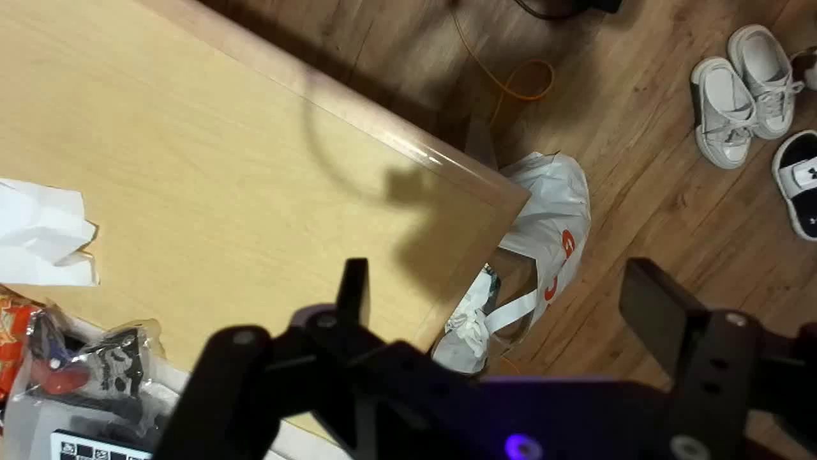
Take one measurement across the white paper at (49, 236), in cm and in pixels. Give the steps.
Physical span ≈ 11.2 cm
Edge pixels: (49, 187), (49, 284)
Span in the image = 284 − 187 = 97 px
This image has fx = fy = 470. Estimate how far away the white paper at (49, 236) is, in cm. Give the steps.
Distance from the camera = focal length × physical span ÷ span in the image = 470 × 11.2 ÷ 97 = 54.3 cm
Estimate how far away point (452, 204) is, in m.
0.46
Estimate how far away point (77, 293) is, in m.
0.56
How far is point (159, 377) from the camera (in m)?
0.56
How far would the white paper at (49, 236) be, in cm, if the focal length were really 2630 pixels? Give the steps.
Distance from the camera = focal length × physical span ÷ span in the image = 2630 × 11.2 ÷ 97 = 303.7 cm
